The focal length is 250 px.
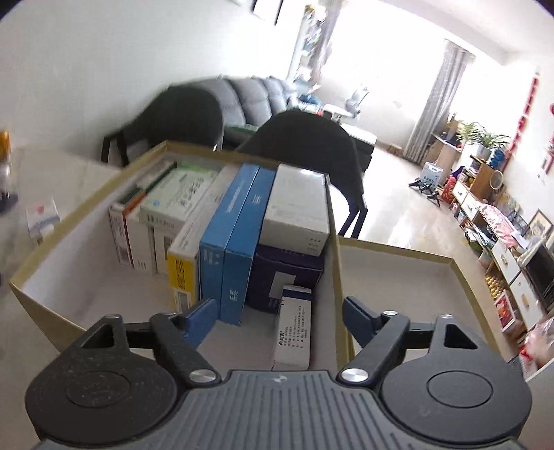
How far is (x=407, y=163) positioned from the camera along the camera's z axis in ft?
12.566

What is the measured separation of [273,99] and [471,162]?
7.807 feet

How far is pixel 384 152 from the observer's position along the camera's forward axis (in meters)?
3.925

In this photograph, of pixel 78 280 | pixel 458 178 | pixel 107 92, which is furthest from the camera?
pixel 458 178

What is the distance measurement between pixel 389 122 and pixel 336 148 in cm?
376.9

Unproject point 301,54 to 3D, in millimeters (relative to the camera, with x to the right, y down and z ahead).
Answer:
(304, -2628, 2999)

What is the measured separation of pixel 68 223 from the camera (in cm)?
18.0

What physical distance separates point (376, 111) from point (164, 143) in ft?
14.510

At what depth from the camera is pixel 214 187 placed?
0.976ft

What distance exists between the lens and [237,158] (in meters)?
0.350

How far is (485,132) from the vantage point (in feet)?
7.074

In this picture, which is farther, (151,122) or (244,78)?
(244,78)

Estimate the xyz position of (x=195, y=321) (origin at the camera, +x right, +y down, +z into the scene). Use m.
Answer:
(-0.036, 0.035, 0.104)

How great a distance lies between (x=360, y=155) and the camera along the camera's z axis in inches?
108.29

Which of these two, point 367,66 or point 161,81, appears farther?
point 367,66

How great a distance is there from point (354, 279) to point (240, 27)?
6.609ft

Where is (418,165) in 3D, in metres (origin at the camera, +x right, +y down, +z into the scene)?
(2.434, -1.306, 3.976)

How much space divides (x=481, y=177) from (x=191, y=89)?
290.7 cm

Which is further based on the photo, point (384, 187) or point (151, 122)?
point (384, 187)

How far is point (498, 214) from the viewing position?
1847mm

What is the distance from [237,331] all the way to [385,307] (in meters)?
0.203

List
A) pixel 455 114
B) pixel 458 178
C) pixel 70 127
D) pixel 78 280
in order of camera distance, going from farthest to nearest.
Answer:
1. pixel 455 114
2. pixel 458 178
3. pixel 70 127
4. pixel 78 280

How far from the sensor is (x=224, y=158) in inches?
13.72
